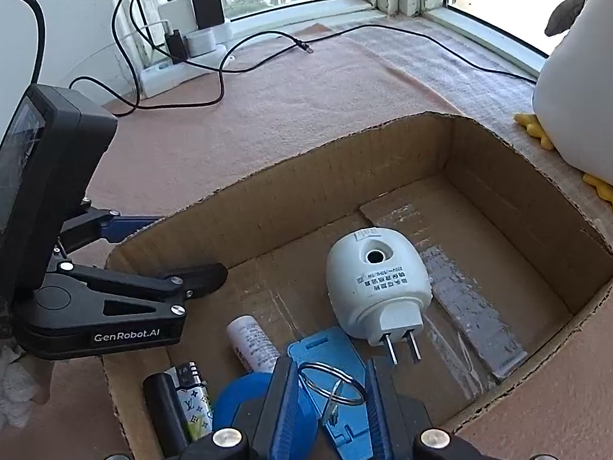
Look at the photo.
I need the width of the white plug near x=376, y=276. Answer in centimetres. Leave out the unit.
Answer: 5.1
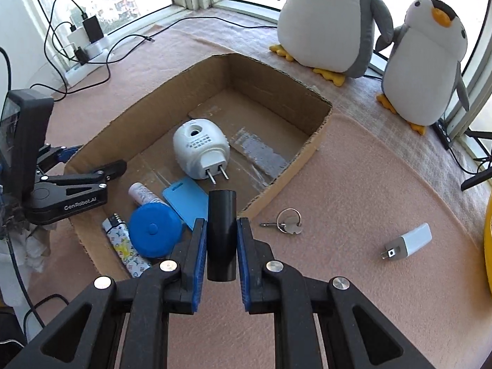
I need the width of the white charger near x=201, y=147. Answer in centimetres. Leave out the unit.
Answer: 5.3
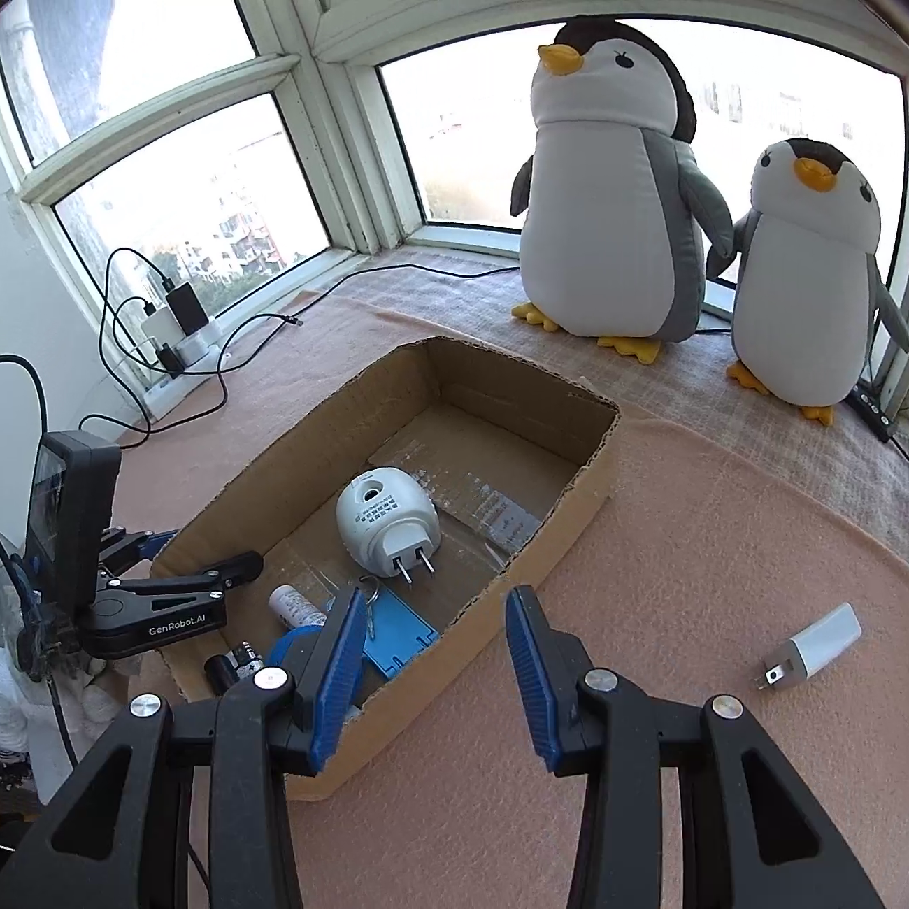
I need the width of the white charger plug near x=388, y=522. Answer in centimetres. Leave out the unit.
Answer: 5.1
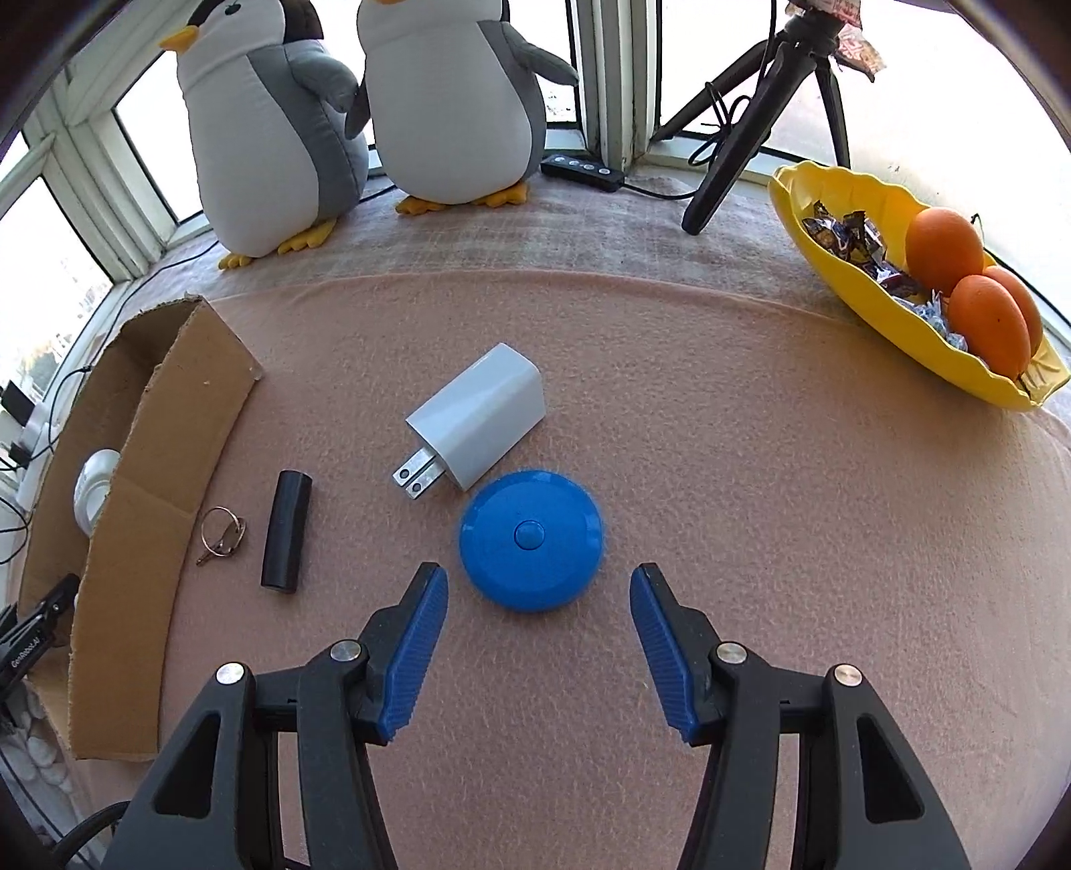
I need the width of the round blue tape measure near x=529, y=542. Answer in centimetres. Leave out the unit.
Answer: 4.8
